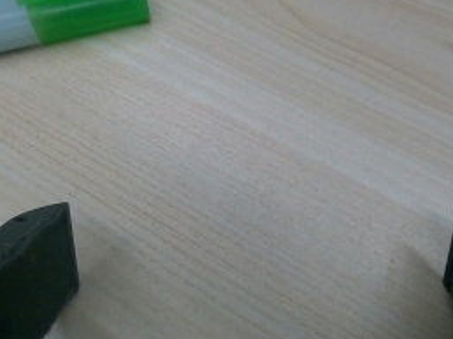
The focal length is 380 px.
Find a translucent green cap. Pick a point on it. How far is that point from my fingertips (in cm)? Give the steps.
Where the fingertips would meet: at (256, 213), depth ~ 11.2 cm
Translucent green cap: at (78, 9), depth ~ 12.9 cm
Forward = object depth - fingertip depth = 12.9 - 11.2 = 1.7 cm
Right of the fingertips ~ -5.9 cm
Down from the fingertips ~ -6.8 cm
Distance = sqrt(forward**2 + right**2 + down**2) = sqrt(1.7**2 + (-5.9)**2 + (-6.8)**2) = 9.2 cm
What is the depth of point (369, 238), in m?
0.104
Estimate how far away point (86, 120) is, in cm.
12.2
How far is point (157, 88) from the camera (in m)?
0.127
